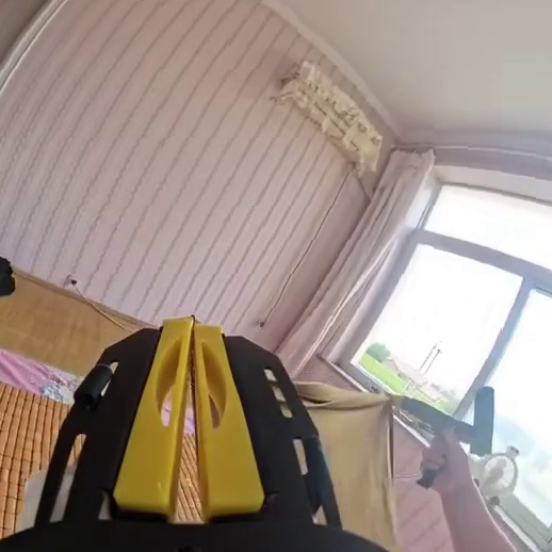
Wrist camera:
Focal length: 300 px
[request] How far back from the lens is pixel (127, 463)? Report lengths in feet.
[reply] Approximately 0.2 feet.
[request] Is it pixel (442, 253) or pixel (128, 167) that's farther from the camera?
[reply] Pixel (442, 253).
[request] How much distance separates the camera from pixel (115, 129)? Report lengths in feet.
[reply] Approximately 4.8 feet.
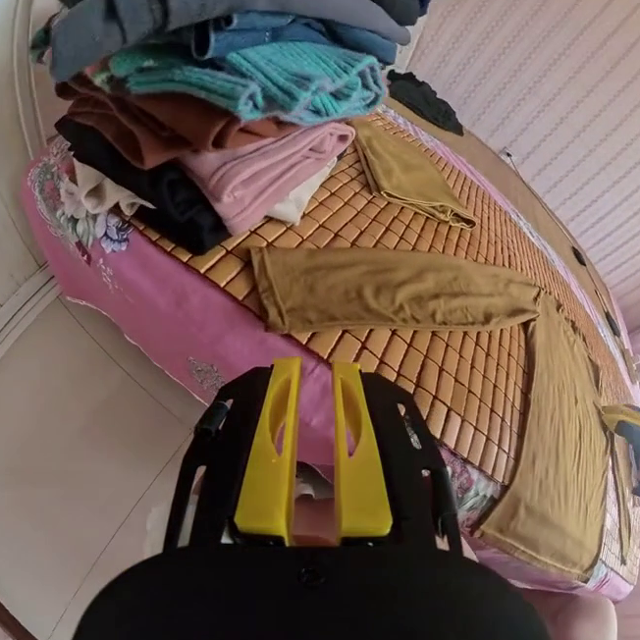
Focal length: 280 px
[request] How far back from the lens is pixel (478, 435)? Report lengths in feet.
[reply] Approximately 0.9 feet.
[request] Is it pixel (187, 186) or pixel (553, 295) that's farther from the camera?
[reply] Pixel (553, 295).
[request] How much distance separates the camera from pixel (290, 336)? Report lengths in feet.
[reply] Approximately 0.9 feet.
